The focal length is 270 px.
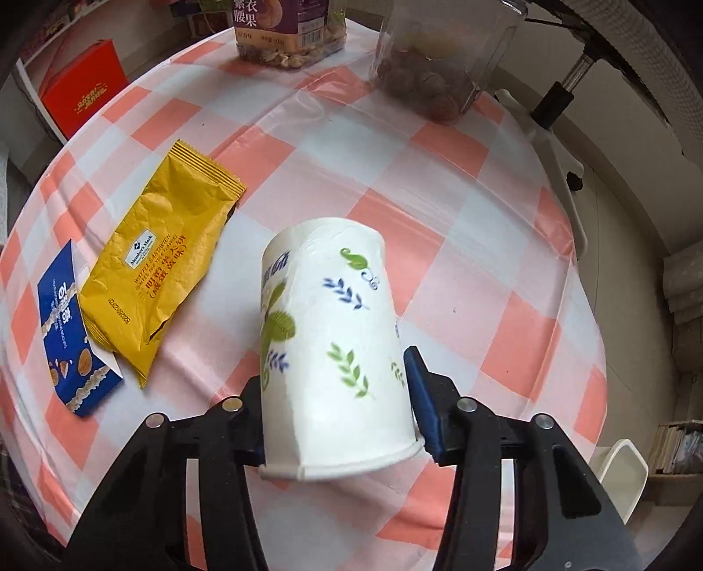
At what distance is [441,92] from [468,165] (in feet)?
0.23

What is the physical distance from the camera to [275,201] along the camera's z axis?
15.1 cm

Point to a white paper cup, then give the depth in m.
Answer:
[333,346], 0.072 m

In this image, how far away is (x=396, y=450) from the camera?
6.6 centimetres

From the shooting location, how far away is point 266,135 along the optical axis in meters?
0.16

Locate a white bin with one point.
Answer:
(620, 474)

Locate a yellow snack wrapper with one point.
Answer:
(162, 254)

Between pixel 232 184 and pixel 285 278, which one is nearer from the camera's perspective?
pixel 285 278

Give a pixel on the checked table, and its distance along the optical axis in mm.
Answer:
[462, 219], 163 mm

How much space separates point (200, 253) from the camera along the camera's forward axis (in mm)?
128

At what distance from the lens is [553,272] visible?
0.16 m

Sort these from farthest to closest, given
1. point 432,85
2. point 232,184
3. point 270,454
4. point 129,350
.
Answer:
1. point 432,85
2. point 232,184
3. point 129,350
4. point 270,454

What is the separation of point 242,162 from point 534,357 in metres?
0.23

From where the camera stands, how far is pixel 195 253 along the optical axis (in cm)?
12.7

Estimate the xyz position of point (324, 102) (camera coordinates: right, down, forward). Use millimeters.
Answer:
(-22, -146, 178)

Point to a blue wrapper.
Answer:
(70, 333)

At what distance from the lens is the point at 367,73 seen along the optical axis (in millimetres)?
199

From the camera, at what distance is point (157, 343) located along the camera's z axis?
0.356 feet

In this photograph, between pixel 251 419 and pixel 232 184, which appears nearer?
pixel 251 419

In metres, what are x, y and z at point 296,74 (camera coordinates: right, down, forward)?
(-0.052, -0.198, 0.190)

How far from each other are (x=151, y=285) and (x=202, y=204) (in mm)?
56

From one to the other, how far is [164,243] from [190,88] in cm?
18.7
